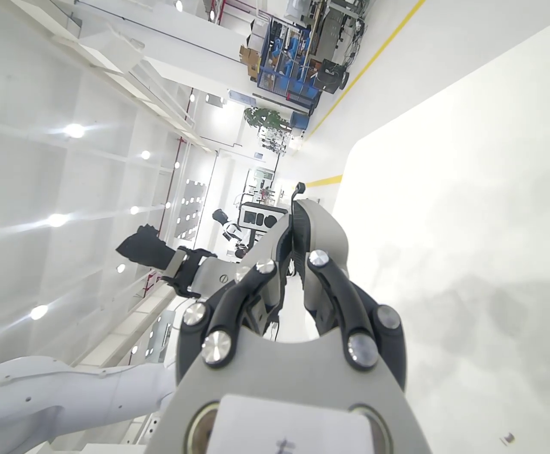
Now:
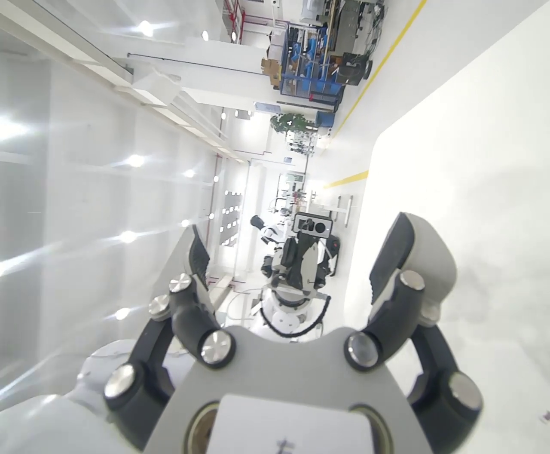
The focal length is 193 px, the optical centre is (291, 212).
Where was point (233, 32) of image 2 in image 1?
[212, 11]
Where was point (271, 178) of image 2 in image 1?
[239, 172]
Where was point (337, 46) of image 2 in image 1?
[318, 51]
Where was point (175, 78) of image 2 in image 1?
[137, 44]
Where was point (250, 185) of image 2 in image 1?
[216, 176]
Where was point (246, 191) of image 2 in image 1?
[211, 183]
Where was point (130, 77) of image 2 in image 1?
[76, 29]
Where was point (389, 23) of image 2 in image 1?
[368, 40]
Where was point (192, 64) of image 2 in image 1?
[159, 32]
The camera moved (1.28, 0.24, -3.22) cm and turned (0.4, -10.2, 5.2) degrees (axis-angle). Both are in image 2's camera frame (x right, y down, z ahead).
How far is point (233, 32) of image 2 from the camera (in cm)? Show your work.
Same point in image 1: (212, 11)
Lens distortion: small
Corrected for the turn = (212, 11) rotated by (-0.4, 10.2, -5.2) degrees = (234, 32)
Parallax in x = 234 - 233 = 1 px, too small to triangulate
Estimated depth ≈ 562.7 cm
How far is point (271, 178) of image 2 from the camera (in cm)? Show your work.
Same point in image 1: (239, 172)
Lens distortion: small
Corrected for the turn = (239, 172) rotated by (-0.4, 10.2, -5.2) degrees = (271, 178)
Parallax in x = 271 - 271 = 0 px, too small to triangulate
Estimated depth ≈ 696.5 cm
